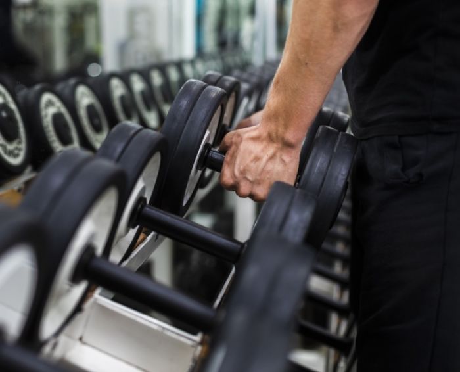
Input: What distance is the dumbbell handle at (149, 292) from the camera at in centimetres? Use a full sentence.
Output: The dumbbell handle at (149, 292) lies at roughly 90.6 centimetres from the camera.
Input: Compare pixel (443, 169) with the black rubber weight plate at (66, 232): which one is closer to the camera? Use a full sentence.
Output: Between pixel (443, 169) and the black rubber weight plate at (66, 232), the lens is nearest to the black rubber weight plate at (66, 232).
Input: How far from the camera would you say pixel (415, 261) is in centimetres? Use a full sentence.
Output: Looking through the camera, pixel (415, 261) is about 116.0 centimetres away.
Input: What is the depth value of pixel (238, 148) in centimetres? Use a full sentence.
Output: Pixel (238, 148) is at a depth of 123.3 centimetres.
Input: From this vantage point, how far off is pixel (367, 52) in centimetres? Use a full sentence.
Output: The estimated depth of pixel (367, 52) from the camera is 121.7 centimetres.
